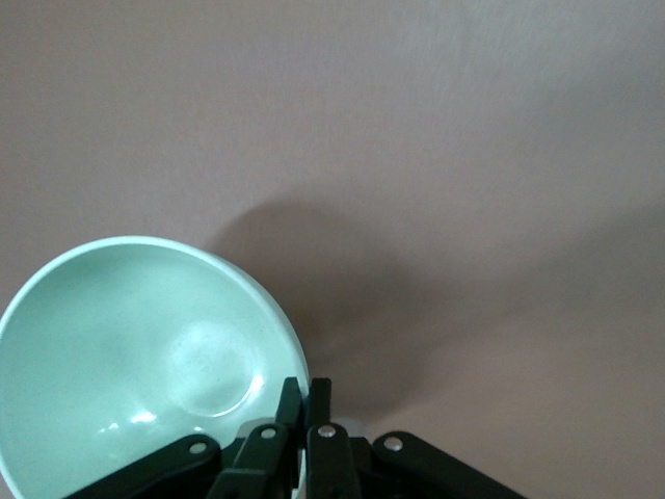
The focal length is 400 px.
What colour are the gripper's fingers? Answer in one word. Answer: Black
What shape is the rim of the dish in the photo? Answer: The rim of the dish is round.
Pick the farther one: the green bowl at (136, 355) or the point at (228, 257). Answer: point at (228, 257)
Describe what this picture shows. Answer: A black gripper is at the edge of a pale green bowl, with a soft shadow falling on the plain surface behind it.
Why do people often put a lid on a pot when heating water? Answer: A lid keeps heat in, so the water boils faster.
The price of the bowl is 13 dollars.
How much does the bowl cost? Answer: 13 dollars
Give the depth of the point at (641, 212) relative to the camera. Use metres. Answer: 0.191
